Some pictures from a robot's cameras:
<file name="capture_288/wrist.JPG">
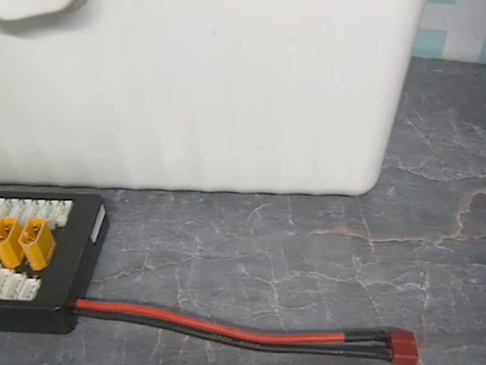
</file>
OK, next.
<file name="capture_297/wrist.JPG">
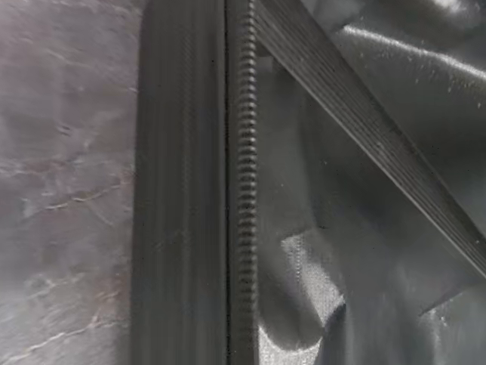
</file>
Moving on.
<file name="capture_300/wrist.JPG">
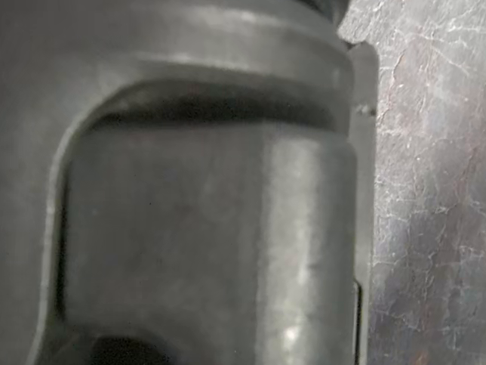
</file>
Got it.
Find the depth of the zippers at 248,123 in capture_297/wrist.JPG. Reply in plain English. 0.108 m or so.
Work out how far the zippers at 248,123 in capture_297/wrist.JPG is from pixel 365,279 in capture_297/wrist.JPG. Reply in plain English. 0.167 m
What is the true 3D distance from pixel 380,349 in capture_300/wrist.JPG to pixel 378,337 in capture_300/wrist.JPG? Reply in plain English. About 0.006 m apart.
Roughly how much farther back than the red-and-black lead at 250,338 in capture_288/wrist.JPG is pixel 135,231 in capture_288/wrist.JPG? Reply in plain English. Pixel 135,231 in capture_288/wrist.JPG is 0.049 m farther back.
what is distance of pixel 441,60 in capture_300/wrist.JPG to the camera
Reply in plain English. Depth: 0.281 m.
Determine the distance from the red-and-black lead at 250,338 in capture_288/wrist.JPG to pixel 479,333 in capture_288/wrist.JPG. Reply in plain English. 0.102 m or so.
